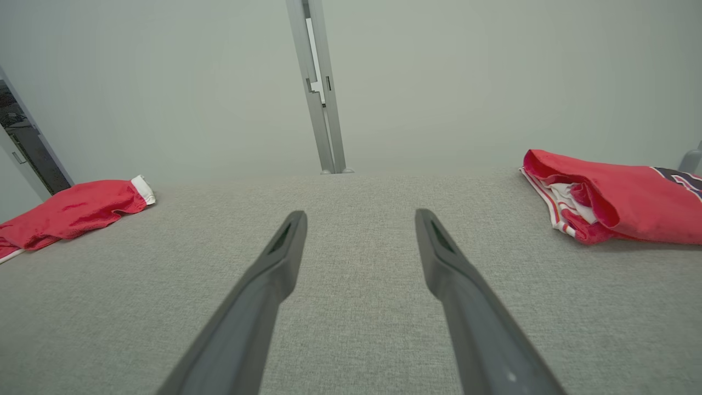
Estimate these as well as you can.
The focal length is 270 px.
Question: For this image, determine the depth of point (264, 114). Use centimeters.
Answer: about 77.6 cm

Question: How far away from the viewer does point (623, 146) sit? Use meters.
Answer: about 0.691 m

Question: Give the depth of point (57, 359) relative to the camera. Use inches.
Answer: about 9.0 in

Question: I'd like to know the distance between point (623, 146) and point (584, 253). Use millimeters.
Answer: about 696 mm

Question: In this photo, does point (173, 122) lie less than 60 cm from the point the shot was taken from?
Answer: nope

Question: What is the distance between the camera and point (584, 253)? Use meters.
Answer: about 0.249 m

